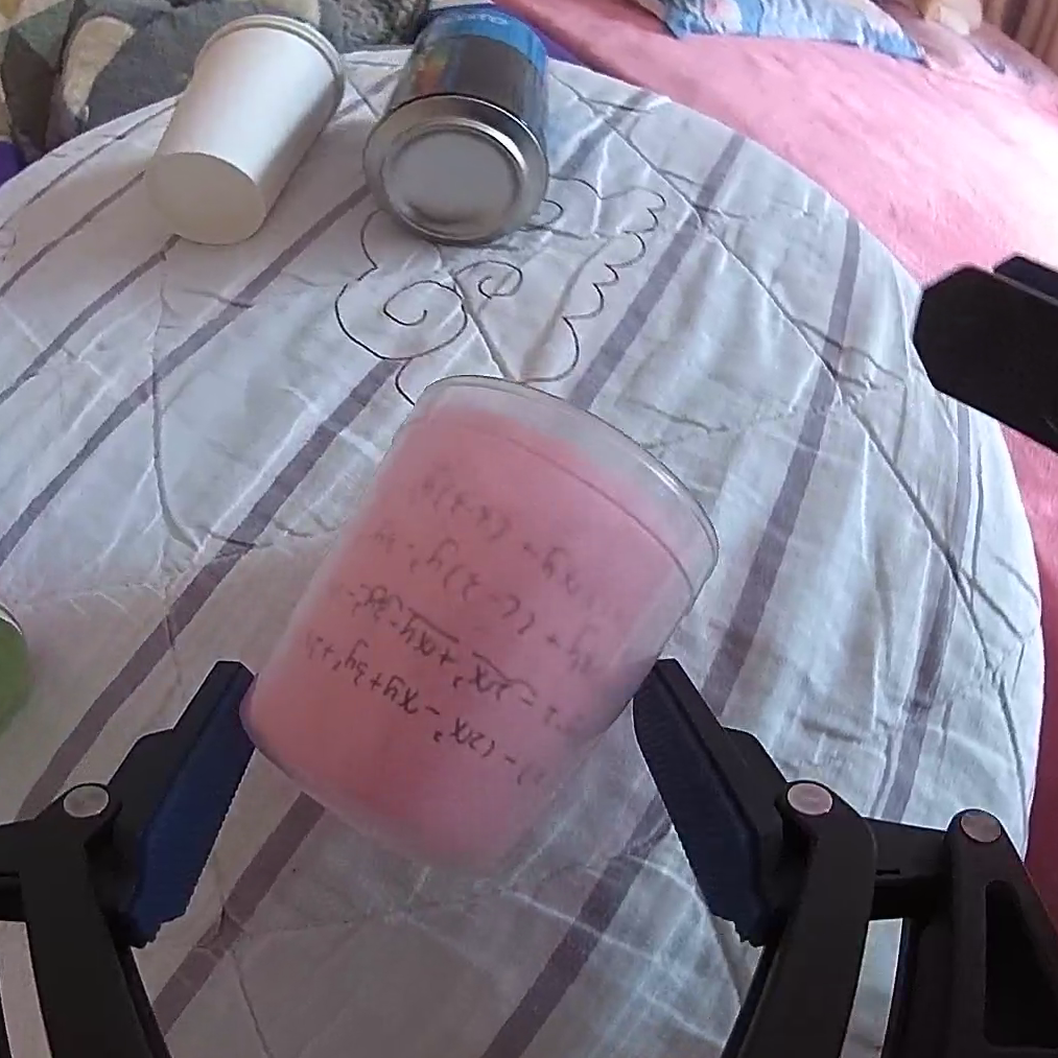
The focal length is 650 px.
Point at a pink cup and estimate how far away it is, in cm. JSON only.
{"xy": [517, 565], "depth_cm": 9.2}
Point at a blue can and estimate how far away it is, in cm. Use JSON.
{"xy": [453, 156], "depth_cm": 19.5}
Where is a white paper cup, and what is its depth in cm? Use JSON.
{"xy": [267, 85], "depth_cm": 21.8}
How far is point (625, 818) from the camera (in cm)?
13.0
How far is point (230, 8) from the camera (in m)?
0.625
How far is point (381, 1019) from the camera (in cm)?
10.9
